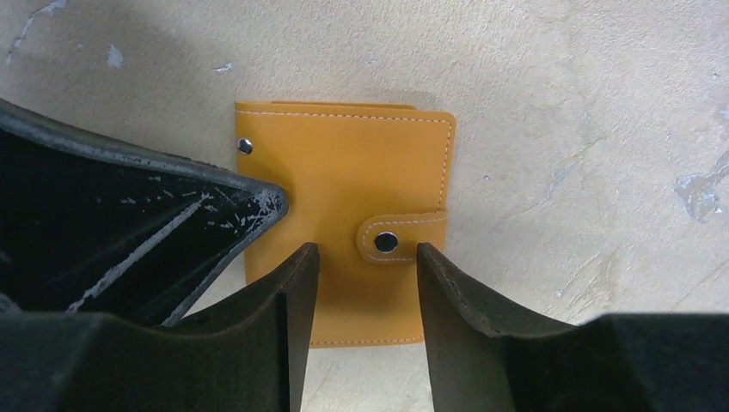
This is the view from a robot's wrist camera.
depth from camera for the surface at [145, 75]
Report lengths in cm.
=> 13.4 cm from the camera.
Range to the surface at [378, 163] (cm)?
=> 14.7 cm from the camera.
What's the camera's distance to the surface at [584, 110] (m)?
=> Around 0.165 m.
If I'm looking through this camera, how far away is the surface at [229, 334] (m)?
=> That's 0.061 m.
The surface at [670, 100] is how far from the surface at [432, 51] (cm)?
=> approx 11.7 cm
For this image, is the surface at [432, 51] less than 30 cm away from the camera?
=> Yes
